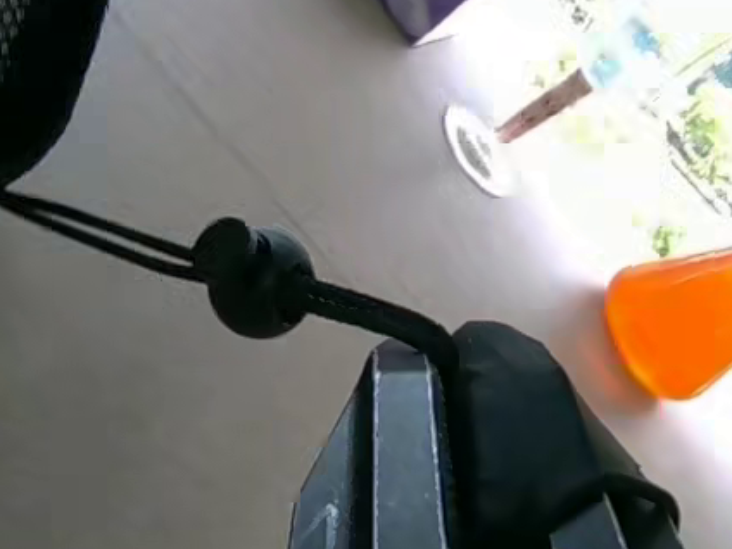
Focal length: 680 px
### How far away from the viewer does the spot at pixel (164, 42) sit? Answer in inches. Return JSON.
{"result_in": 11.0}

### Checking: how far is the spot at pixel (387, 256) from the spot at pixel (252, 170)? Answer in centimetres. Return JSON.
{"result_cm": 8.3}

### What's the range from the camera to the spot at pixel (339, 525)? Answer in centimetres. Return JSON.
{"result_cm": 6.2}

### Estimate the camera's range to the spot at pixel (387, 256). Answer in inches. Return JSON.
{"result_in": 13.1}

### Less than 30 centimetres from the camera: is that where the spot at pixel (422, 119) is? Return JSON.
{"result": false}

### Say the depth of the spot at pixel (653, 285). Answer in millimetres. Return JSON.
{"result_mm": 473}

